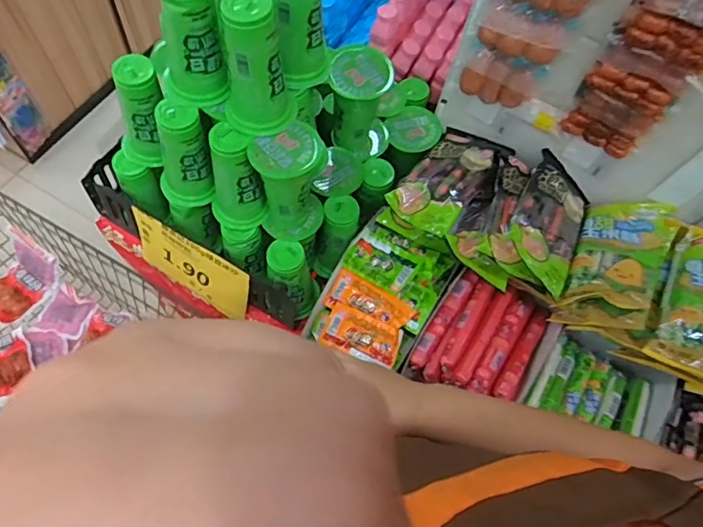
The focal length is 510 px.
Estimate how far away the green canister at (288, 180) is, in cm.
66.2
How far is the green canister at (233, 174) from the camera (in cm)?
66.4
